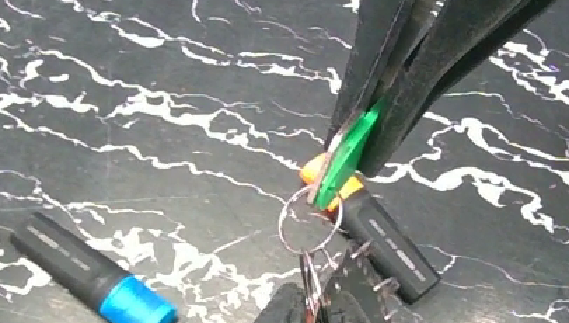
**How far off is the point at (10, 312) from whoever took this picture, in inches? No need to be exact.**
13 inches.

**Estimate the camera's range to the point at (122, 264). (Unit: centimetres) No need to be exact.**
35 centimetres.

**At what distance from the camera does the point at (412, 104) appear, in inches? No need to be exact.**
6 inches.

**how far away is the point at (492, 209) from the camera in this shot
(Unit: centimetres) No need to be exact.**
38 centimetres.

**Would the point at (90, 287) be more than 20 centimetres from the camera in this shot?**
Yes.

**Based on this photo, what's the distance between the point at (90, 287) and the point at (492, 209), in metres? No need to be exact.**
0.25 metres.

